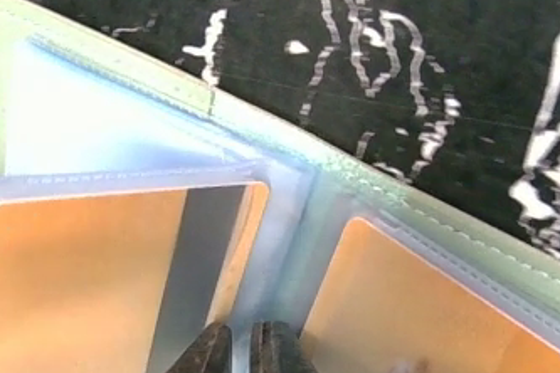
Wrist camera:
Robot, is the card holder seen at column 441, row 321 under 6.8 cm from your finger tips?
Yes
